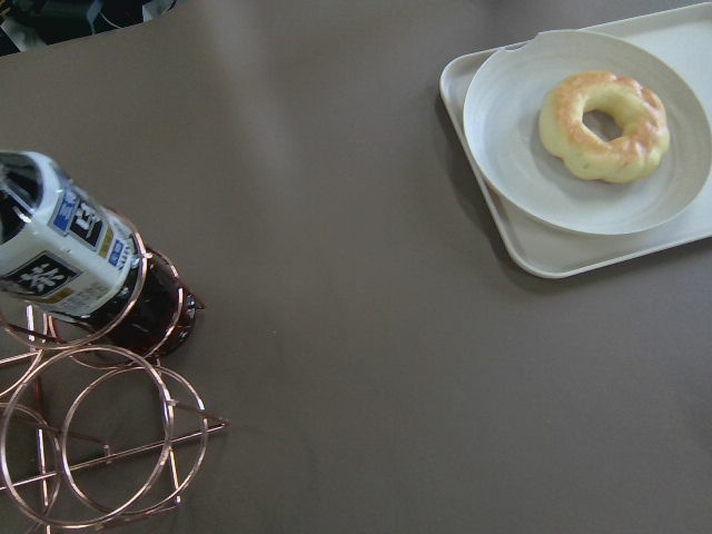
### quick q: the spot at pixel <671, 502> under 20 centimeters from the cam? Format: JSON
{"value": false}

